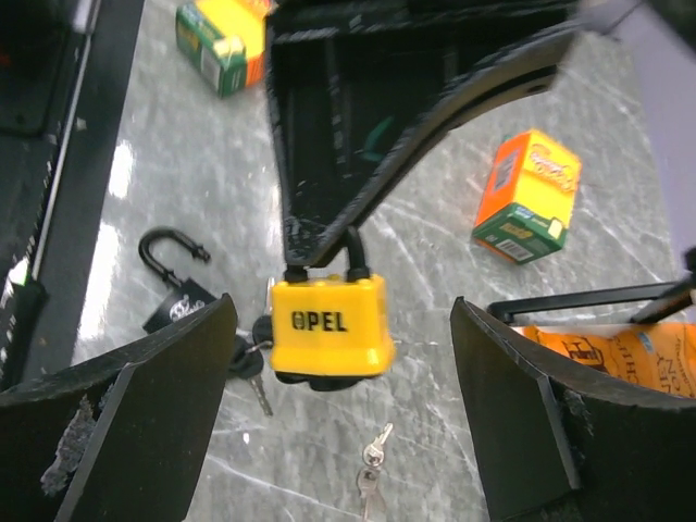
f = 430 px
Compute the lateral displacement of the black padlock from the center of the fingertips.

12.6 centimetres to the left

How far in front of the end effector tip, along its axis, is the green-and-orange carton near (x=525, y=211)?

~23.1 centimetres

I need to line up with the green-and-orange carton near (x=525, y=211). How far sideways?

17.4 centimetres to the right

